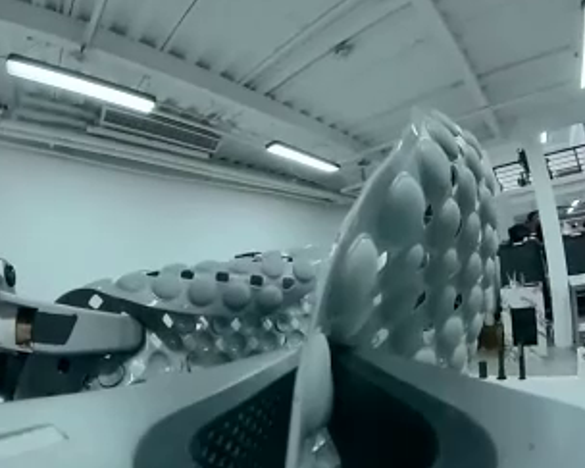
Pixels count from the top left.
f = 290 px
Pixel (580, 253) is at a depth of 8.2 ft.
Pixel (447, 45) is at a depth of 5.4 ft.
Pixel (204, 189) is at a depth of 12.3 ft.
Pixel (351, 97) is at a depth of 8.5 ft.
